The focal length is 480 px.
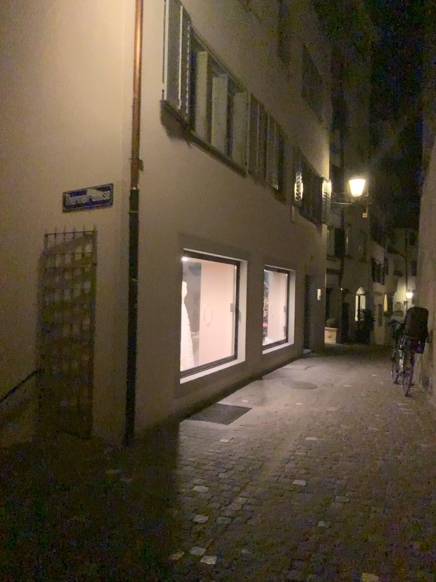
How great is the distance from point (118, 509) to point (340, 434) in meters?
2.55

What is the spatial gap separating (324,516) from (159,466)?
1.51 meters

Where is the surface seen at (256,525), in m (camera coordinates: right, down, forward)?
(0.26, 1.59, 3.20)

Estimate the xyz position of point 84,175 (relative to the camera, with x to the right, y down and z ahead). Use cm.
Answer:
(-131, -107, 475)

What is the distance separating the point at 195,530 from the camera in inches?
124

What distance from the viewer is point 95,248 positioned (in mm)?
4746

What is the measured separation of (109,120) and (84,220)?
3.35ft

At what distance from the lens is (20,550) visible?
9.20 ft

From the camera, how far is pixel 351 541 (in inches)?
118

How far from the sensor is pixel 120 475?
3938 millimetres

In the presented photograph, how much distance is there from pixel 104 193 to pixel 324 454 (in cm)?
324

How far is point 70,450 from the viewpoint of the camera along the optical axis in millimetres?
4445

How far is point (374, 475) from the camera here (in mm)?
3992

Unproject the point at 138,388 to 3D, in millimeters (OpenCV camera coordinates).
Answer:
(-801, 1060, 4938)

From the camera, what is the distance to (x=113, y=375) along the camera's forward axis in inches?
186

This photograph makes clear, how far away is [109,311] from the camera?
474 centimetres
